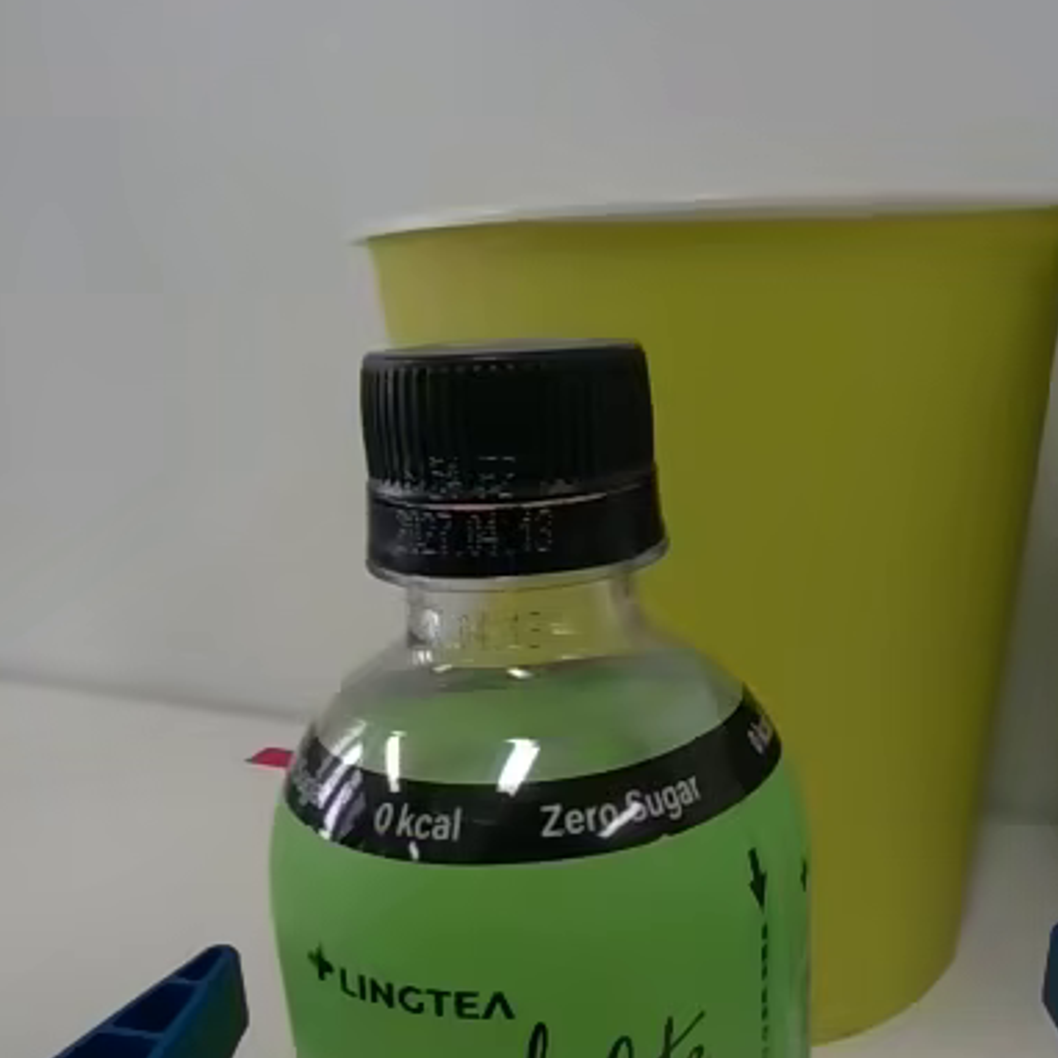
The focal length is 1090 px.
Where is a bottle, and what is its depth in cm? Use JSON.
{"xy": [541, 929], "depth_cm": 10.0}
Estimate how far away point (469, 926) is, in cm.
10.0
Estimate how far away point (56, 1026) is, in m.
0.34
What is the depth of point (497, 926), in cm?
10.0
